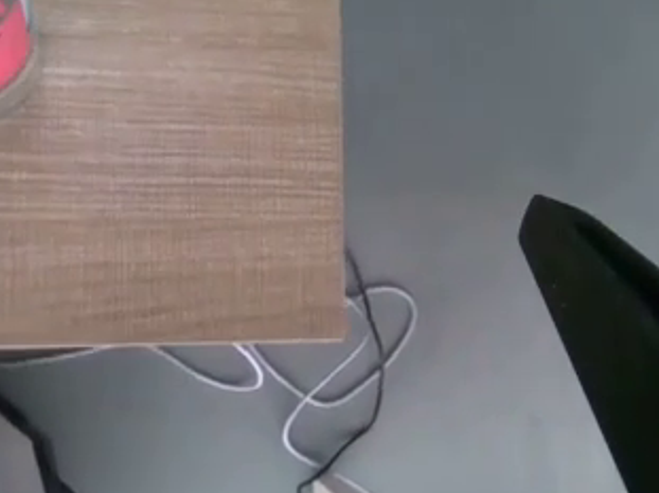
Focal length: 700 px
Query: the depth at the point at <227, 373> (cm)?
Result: 111 cm
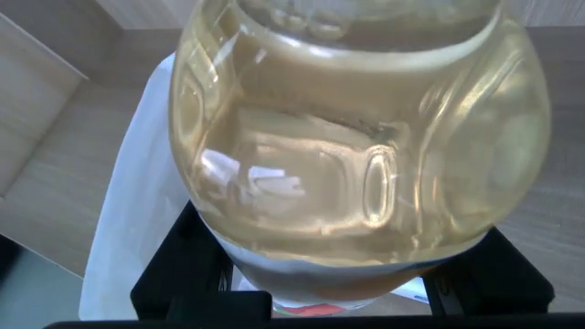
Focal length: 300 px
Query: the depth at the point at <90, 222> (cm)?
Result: 45 cm
